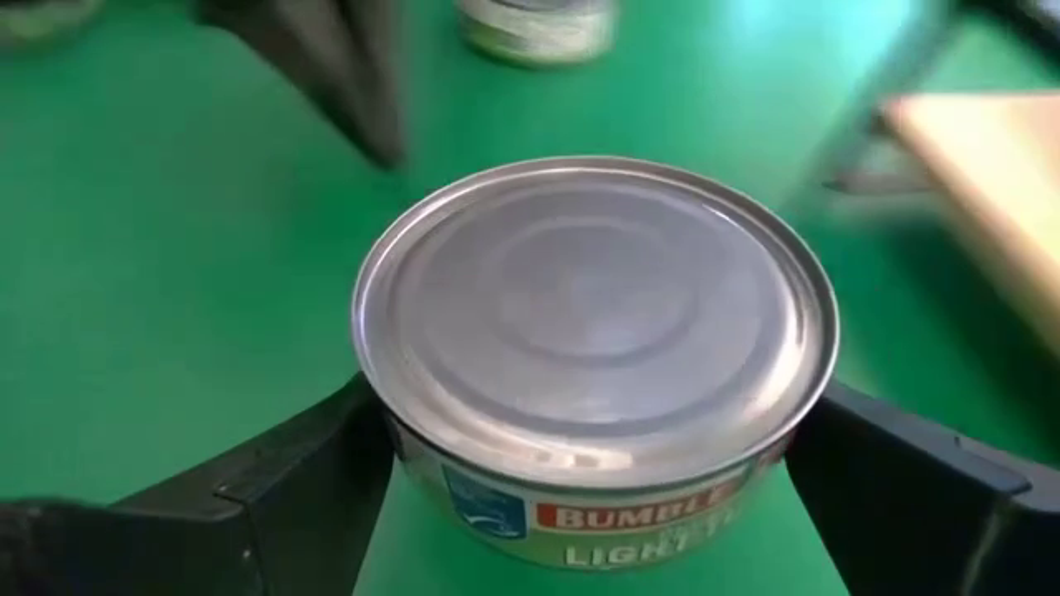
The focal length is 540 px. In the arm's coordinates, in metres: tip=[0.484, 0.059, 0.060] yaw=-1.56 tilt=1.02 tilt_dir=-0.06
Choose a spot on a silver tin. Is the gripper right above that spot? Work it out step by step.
Silver tin: pixel (592, 346)
Where the gripper would land: (587, 391)
Offset right in the picture ≈ -0.004 m
Offset up in the picture ≈ -0.004 m
Picture right, in the arm's axes = (cos(yaw), sin(yaw)) = (cos(-1.56), sin(-1.56)) = (0.011, -1.000)
Picture up, in the arm's axes = (-sin(yaw), cos(yaw)) = (1.000, 0.011)
Move = offset right × picture right + offset up × picture up = -0.004 × (0.011, -1.000) + (-0.004) × (1.000, 0.011) = (-0.004, 0.004) m
New position = tip + move = (0.484, 0.059) + (-0.004, 0.004) = (0.480, 0.063) m
Distance to move = √((-0.004)² + 0.004²) = 0.006 m
Lined up (within 0.02 m)? 0.006 < 0.02, so yes
